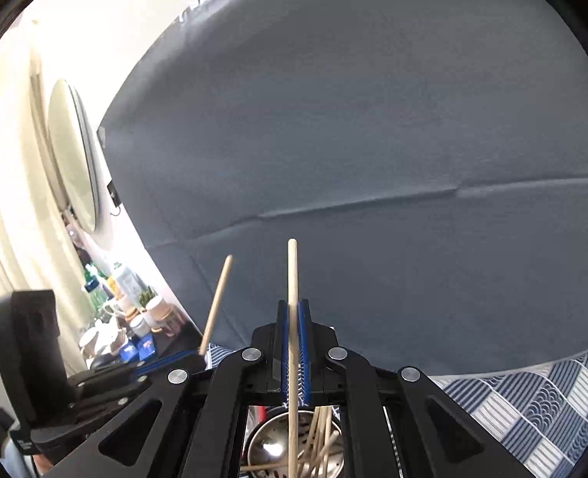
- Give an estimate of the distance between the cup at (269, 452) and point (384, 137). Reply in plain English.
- A straight line from the cup at (269, 452) to point (384, 137) would be 33.0 cm long.
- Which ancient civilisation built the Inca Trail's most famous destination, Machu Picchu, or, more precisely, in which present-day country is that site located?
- Peru
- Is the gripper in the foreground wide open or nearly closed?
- Nearly closed
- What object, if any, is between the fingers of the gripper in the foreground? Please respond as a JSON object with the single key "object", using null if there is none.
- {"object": "thin wooden stick"}
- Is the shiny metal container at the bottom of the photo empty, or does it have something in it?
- It has something in it
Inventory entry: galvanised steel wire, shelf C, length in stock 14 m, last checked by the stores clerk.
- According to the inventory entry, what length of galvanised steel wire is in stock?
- 14 m
